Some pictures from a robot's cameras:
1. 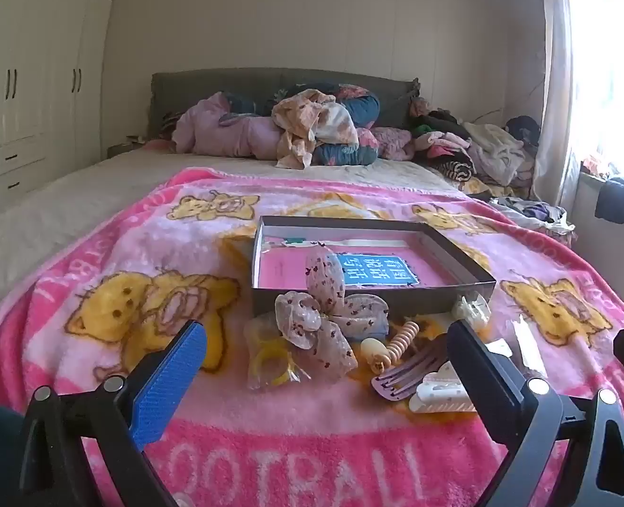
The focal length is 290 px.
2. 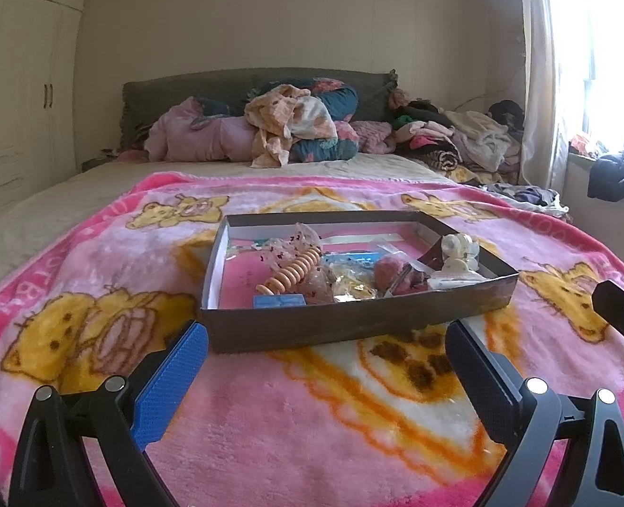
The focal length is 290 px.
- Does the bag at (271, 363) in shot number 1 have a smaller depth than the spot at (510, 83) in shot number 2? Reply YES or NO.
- YES.
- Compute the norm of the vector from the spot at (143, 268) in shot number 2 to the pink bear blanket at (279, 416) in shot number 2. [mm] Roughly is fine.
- 256 mm.
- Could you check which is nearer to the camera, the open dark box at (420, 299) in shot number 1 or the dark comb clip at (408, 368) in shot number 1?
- The dark comb clip.
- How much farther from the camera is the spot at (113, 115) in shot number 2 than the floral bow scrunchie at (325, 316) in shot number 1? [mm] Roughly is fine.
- 1677 mm.
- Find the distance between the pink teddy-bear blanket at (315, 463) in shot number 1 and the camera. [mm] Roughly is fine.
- 169 mm.
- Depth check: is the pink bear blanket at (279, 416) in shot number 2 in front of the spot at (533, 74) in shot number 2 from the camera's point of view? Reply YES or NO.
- YES.
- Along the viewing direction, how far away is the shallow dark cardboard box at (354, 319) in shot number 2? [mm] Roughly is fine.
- 216 mm.
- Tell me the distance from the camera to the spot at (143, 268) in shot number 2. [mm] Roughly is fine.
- 318 mm.
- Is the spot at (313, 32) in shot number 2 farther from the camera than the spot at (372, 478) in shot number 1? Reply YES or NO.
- YES.
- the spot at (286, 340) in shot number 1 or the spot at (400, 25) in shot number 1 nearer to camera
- The spot at (286, 340) in shot number 1.
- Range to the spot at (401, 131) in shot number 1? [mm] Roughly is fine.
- 1806 mm.
